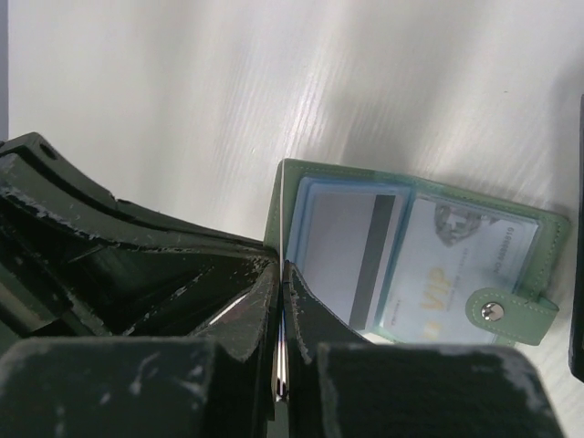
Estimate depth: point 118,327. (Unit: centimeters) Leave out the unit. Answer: 14.6
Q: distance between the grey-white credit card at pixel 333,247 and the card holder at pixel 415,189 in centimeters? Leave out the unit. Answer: 5.7
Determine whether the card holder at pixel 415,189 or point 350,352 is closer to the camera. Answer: point 350,352
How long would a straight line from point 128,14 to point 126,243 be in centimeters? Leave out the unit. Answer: 25.5
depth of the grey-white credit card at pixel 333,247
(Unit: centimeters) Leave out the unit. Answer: 19.0
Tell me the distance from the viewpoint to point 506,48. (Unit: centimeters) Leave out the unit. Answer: 16.9
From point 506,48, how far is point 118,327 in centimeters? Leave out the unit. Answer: 21.7
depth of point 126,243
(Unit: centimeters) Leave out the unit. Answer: 13.5
